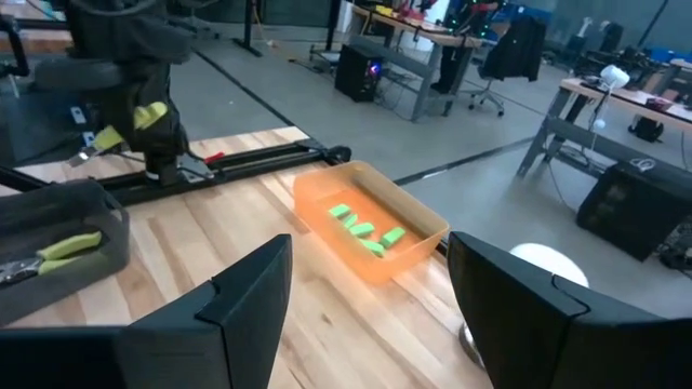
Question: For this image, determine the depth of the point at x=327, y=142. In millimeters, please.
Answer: Somewhere near 2918 millimeters.

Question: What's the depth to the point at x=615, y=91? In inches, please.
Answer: About 99.4 inches from the camera.

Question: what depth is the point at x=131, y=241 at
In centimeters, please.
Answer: 55.2 centimeters.

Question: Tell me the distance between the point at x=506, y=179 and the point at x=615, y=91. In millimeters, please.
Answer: Looks like 967 millimeters.

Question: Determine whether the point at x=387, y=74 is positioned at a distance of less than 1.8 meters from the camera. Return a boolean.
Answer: false

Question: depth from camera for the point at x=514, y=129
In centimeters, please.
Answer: About 405.6 centimeters from the camera.

